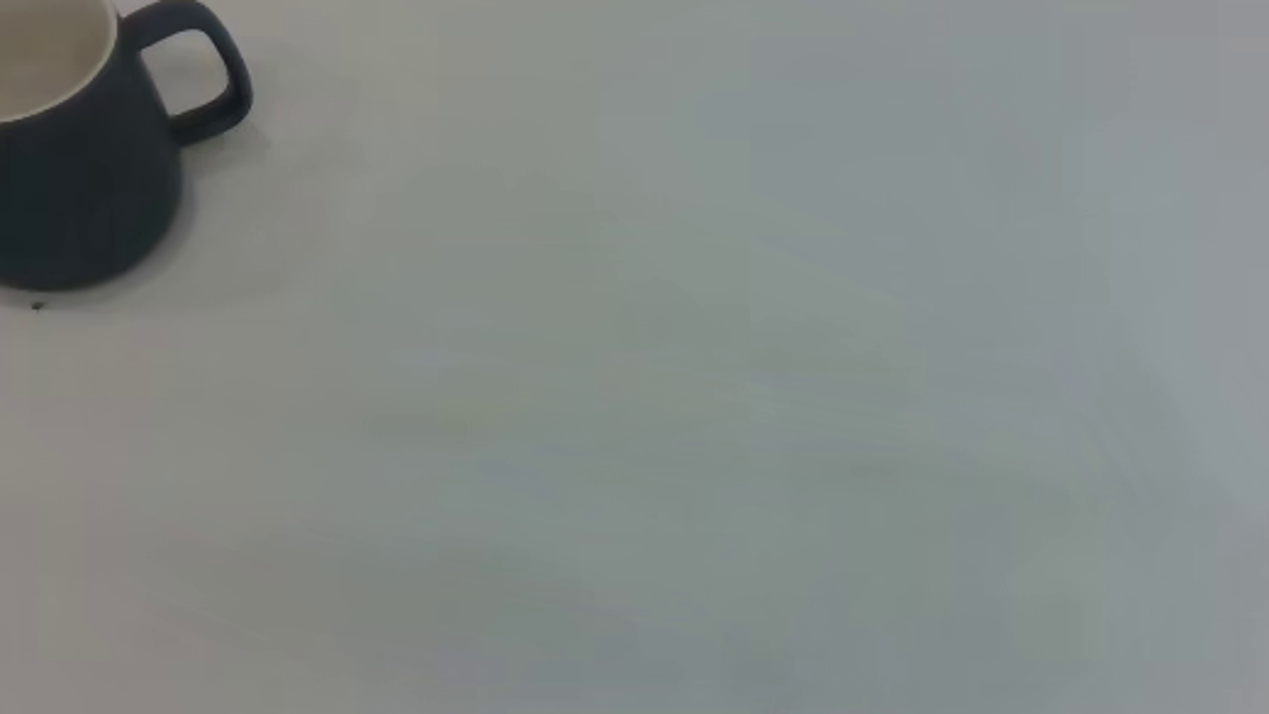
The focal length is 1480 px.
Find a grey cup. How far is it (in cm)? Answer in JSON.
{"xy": [69, 147], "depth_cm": 48.9}
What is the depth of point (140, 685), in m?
0.470
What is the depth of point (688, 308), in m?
0.563
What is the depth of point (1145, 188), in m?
0.615
